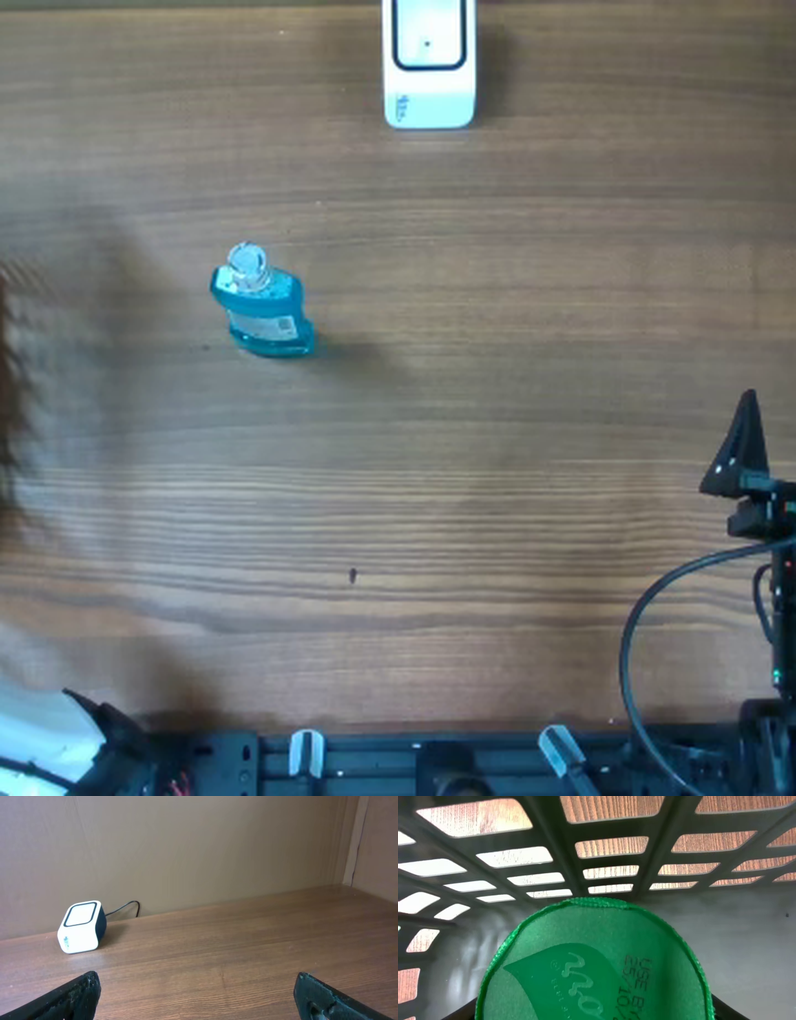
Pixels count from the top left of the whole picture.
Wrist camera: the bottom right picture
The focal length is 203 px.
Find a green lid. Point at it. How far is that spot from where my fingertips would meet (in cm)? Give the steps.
Where the fingertips would meet: pixel (595, 979), depth ~ 9.5 cm
Green lid: pixel (597, 951), depth ~ 5.6 cm
Forward = object depth - fingertip depth = 5.6 - 9.5 = -3.9 cm
Right of the fingertips ~ 0.1 cm
Down from the fingertips ~ -2.2 cm
Straight-line distance = sqrt(forward**2 + right**2 + down**2) = sqrt((-3.9)**2 + 0.1**2 + (-2.2)**2) = 4.5 cm
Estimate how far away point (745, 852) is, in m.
0.079
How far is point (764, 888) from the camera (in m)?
0.125
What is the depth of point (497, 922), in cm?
14.3
